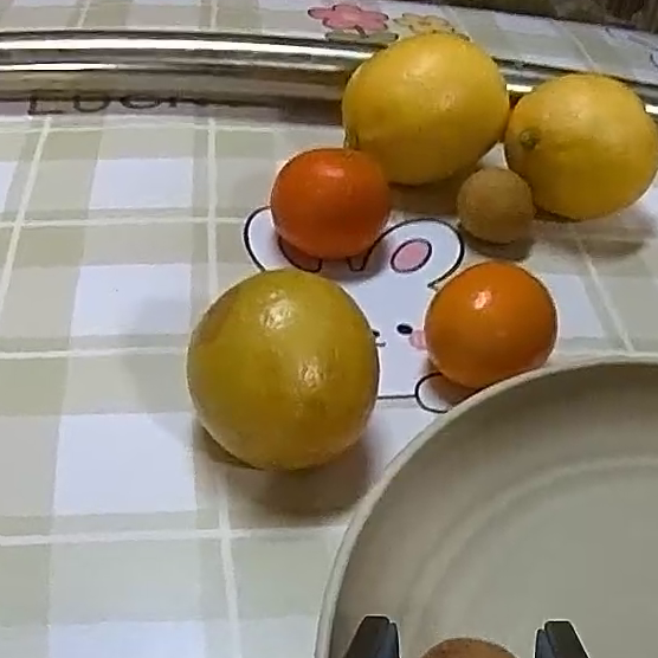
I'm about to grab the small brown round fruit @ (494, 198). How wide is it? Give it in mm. Edge to edge, the small brown round fruit @ (494, 198) spans 26 millimetres.
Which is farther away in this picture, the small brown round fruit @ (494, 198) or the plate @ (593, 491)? From the camera's viewpoint, the farther of the small brown round fruit @ (494, 198) and the plate @ (593, 491) is the small brown round fruit.
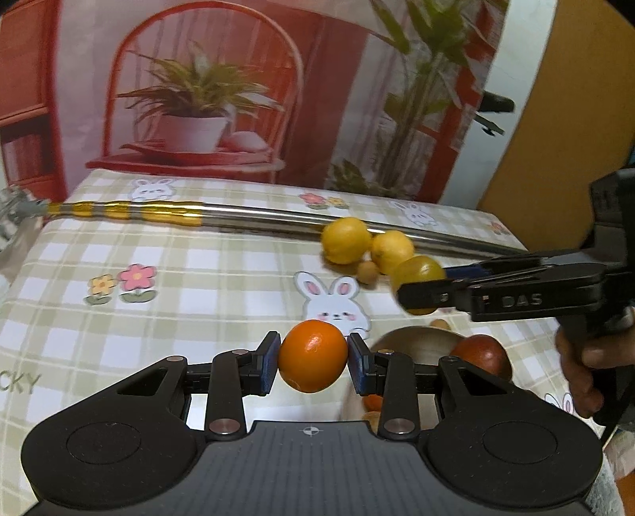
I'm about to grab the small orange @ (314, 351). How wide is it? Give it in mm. Edge to edge, the small orange @ (314, 351) spans 31 millimetres.
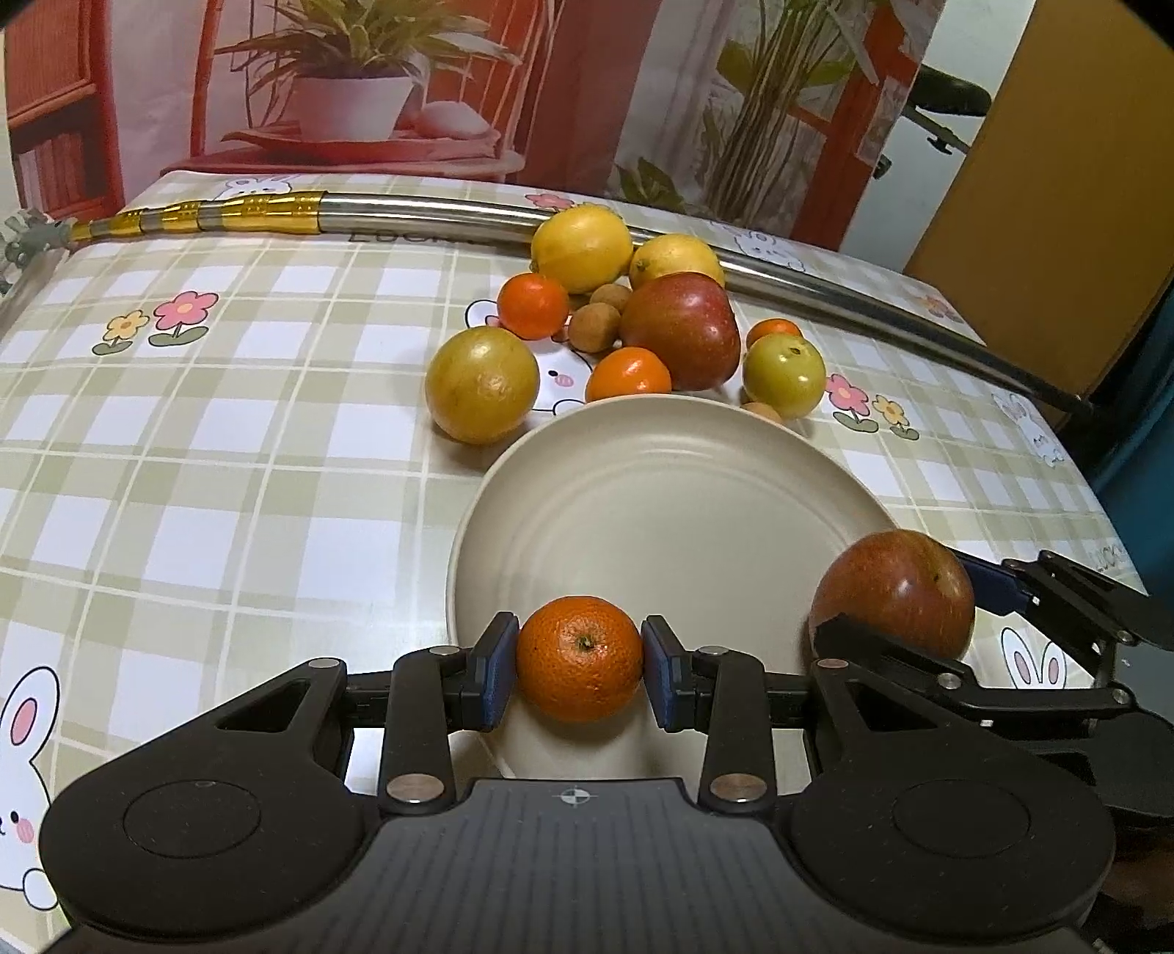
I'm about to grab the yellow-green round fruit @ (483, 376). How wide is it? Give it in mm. Edge to edge, the yellow-green round fruit @ (483, 376) spans 43 millimetres.
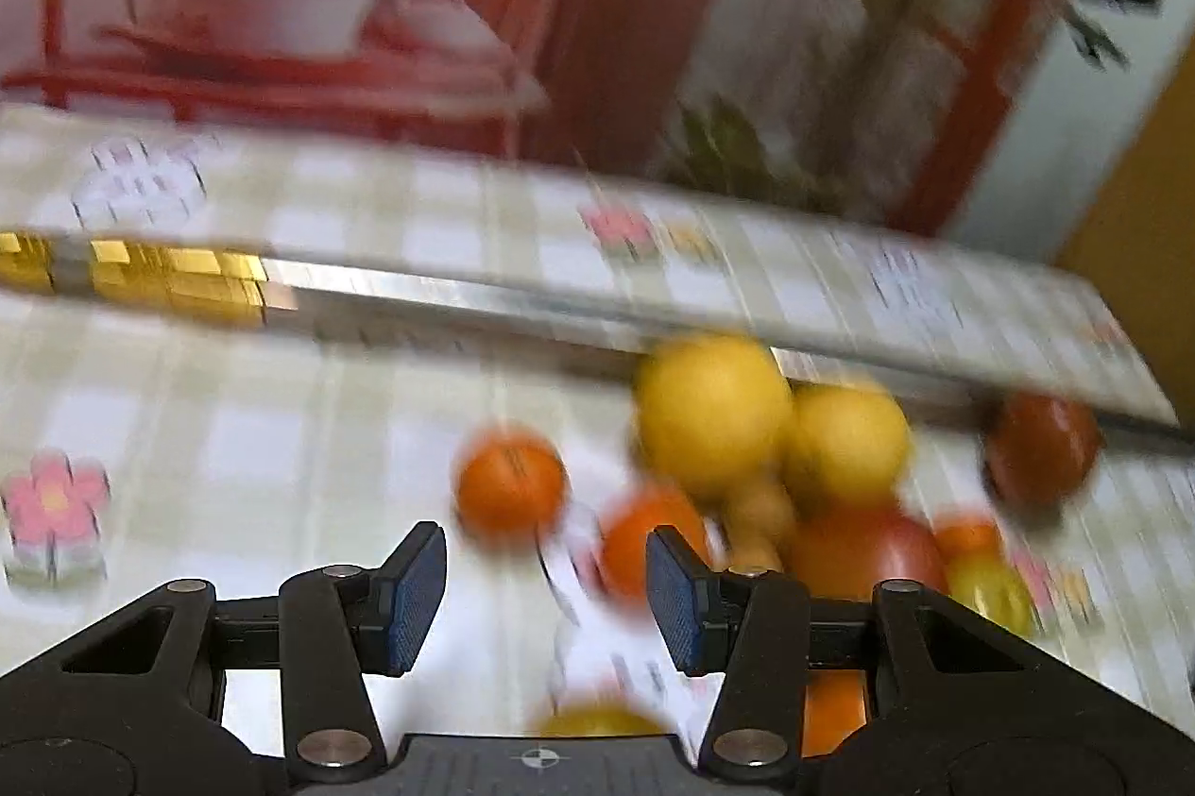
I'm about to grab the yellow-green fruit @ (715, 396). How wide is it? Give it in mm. Edge to edge, the yellow-green fruit @ (715, 396) spans 60 millimetres.
